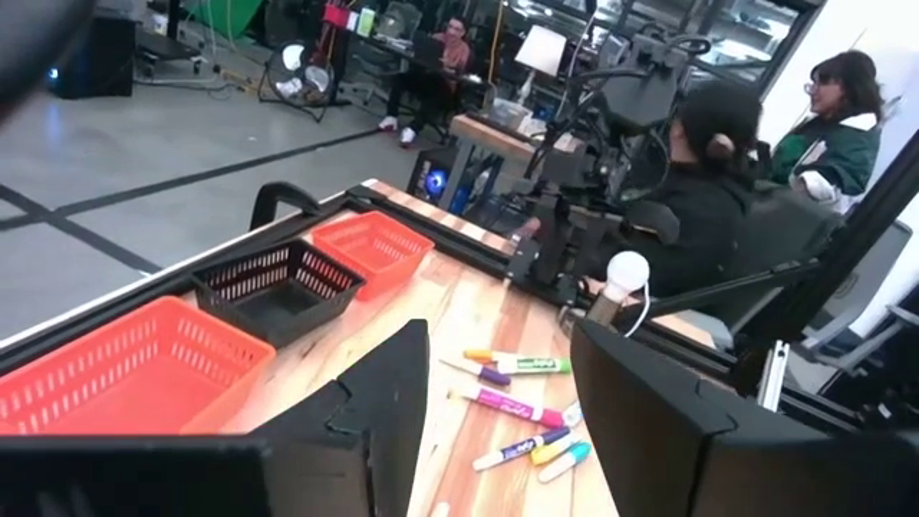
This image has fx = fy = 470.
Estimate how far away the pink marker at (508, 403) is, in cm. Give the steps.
Real span ≈ 12.2 cm
Endpoints: (461, 387), (562, 422)
Apparent span = √((562 − 461)² + (422 − 387)²) = 107 px
Distance from the camera = focal length × real span / apparent span = 470 × 12.2 / 107 = 53.6 cm
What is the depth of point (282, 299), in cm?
54.6
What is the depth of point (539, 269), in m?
0.785
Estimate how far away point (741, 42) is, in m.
3.898
